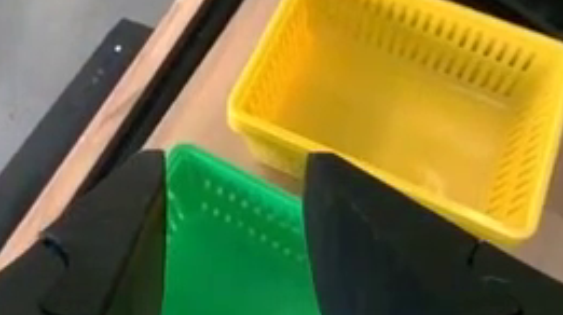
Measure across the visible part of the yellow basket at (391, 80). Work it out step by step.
Physical span: about 15.4 cm
Edges: (257, 47), (555, 155)
Span in pixels = sqrt((555 - 257)^2 + (155 - 47)^2) = 317 px
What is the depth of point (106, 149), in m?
0.452
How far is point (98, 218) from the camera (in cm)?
8.0
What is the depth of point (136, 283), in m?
0.073
